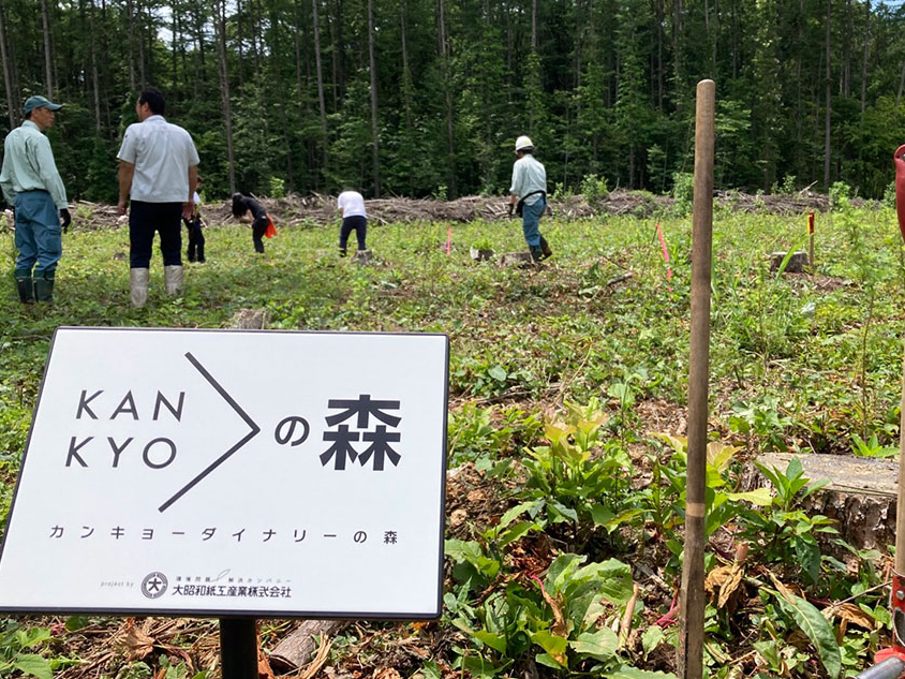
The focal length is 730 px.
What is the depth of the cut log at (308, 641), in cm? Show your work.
Edge pixels: (275, 672), (327, 620)
Physical size ≈ 21.7 cm
Size in pixels = √((327 − 275)² + (672 − 620)²) = 74 px
Distance = focal length × physical size / size in pixels = 730 × 21.7 / 74 = 214.1 cm
